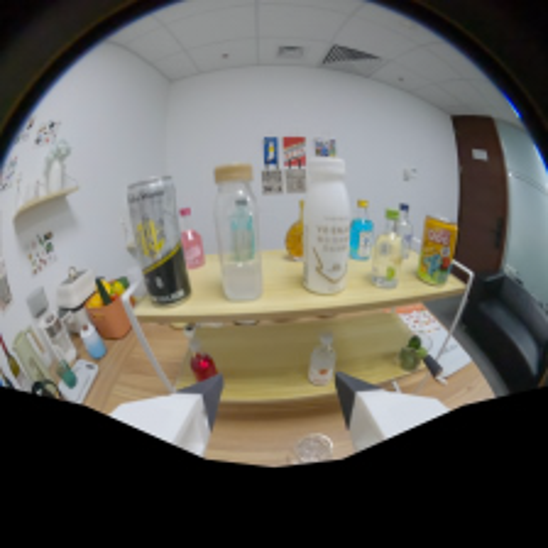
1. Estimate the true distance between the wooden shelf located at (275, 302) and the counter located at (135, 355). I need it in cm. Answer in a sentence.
The distance from the wooden shelf located at (275, 302) to the counter located at (135, 355) is 60.5 cm.
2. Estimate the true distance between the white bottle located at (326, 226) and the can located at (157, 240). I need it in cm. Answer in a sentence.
The distance from the white bottle located at (326, 226) to the can located at (157, 240) is 17.3 cm.
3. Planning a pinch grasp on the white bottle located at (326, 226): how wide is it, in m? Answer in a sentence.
Side to side, the width of the white bottle located at (326, 226) is about 0.046 m.
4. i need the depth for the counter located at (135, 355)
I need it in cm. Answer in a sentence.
Seen from the camera, the counter located at (135, 355) lies at a depth of 55.5 cm.
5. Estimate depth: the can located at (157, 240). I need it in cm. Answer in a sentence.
In this image, the depth of the can located at (157, 240) is roughly 19.4 cm.
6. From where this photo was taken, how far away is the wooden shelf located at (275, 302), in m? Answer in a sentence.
The z-distance from the camera to the wooden shelf located at (275, 302) is 0.232 m.
